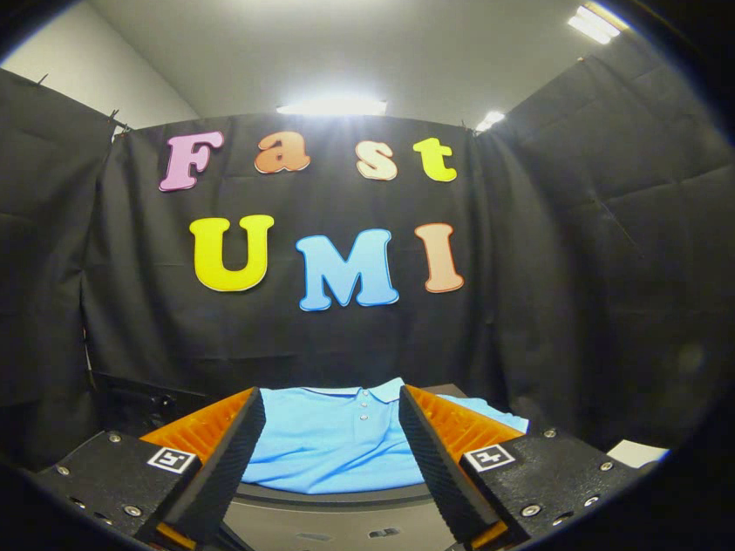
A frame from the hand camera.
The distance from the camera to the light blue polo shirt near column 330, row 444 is 11.0 inches.
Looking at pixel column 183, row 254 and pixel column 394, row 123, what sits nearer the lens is pixel column 183, row 254.
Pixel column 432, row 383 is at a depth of 38.3 inches.
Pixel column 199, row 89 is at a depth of 65.9 inches.
